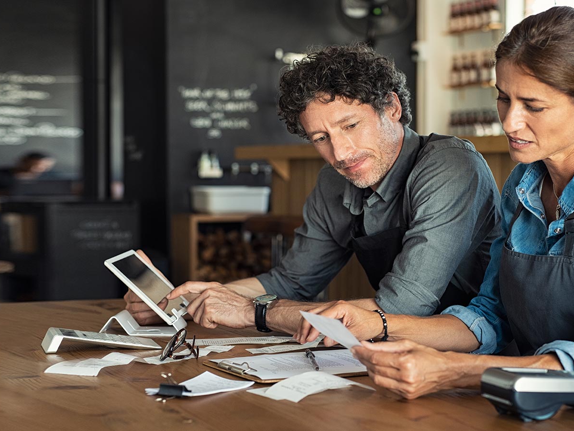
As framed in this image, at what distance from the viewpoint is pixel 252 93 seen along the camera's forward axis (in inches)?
274

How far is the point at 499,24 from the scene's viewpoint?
277 inches

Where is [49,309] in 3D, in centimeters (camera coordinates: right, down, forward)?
(-66, 26, 233)

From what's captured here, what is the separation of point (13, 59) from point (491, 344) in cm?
810

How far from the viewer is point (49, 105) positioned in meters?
9.06

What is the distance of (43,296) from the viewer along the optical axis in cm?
586

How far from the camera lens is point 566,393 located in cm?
120

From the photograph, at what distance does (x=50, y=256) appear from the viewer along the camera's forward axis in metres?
5.84

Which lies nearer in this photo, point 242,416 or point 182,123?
point 242,416

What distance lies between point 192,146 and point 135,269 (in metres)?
4.79

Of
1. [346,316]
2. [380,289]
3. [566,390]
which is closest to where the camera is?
[566,390]

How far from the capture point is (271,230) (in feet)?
14.2

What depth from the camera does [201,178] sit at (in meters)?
6.72

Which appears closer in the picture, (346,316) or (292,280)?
(346,316)

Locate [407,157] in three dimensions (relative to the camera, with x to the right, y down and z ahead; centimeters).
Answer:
(32, -15, 223)

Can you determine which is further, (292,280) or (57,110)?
(57,110)

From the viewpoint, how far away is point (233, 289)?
7.69 feet

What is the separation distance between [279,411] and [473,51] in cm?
661

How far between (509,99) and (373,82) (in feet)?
1.90

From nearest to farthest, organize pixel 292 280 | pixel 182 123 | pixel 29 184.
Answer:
pixel 292 280, pixel 182 123, pixel 29 184

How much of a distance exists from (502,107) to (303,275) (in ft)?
3.17

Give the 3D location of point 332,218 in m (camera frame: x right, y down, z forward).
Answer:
(0.13, 0.01, 2.39)

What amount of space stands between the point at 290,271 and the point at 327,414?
3.93 ft
